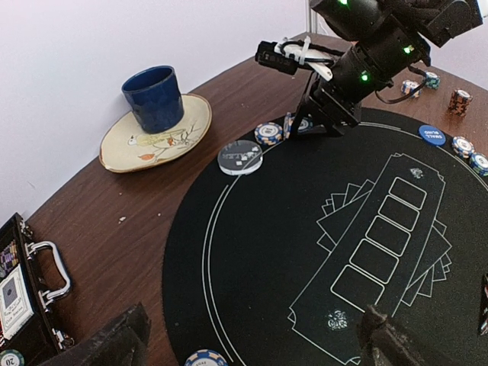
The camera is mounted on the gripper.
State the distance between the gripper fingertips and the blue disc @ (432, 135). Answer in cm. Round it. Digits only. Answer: 40
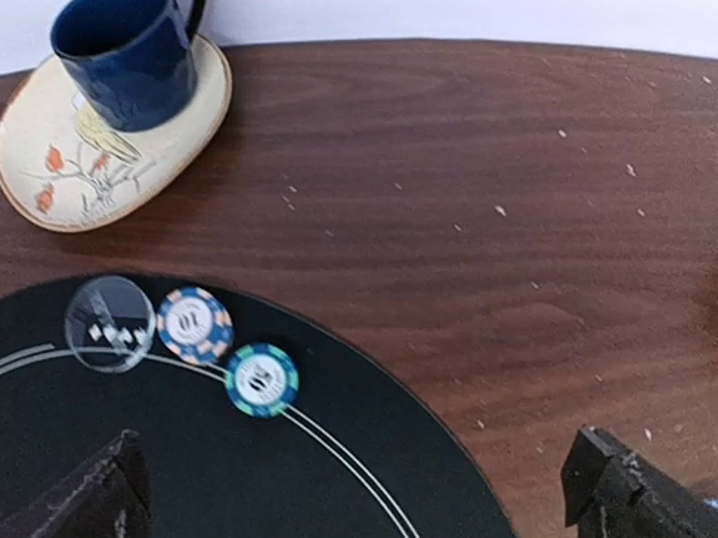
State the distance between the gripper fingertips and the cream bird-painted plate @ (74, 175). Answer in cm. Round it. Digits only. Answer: 32
